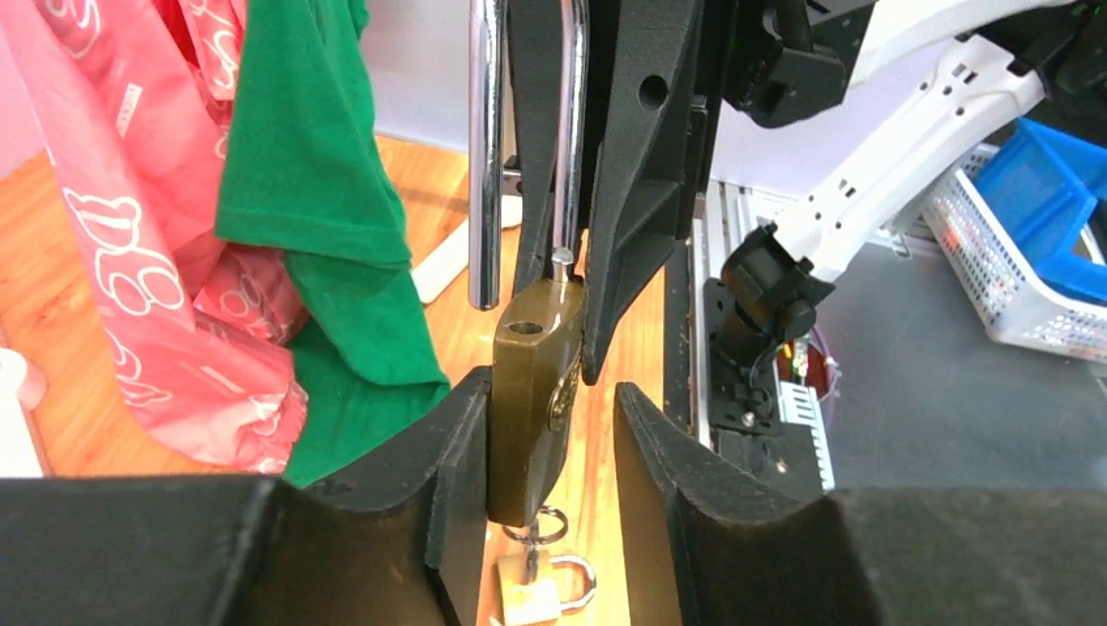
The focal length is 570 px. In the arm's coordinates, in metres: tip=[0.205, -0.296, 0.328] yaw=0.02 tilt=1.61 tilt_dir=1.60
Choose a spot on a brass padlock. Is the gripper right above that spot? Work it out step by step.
Brass padlock: pixel (535, 348)
Going straight down, the gripper lands at: (560, 388)
Gap right in the picture ≈ -0.009 m
Gap up in the picture ≈ -0.016 m, after correcting for the viewing angle (in raw pixels, the point is above the landing spot)
Picture right, in the arm's axes = (cos(yaw), sin(yaw)) = (cos(0.02), sin(0.02)) = (1.000, 0.020)
Picture up, in the arm's axes = (-sin(yaw), cos(yaw)) = (-0.020, 1.000)
Move = gap right × picture right + gap up × picture up = -0.009 × (1.000, 0.020) + (-0.016) × (-0.020, 1.000) = (-0.009, -0.016) m
Target = tip + move = (0.205, -0.296) + (-0.009, -0.016) = (0.196, -0.312) m
Distance to move = √((-0.009)² + (-0.016)²) = 0.018 m
Lined up (within 0.02 m)? 0.018 < 0.02, so yes
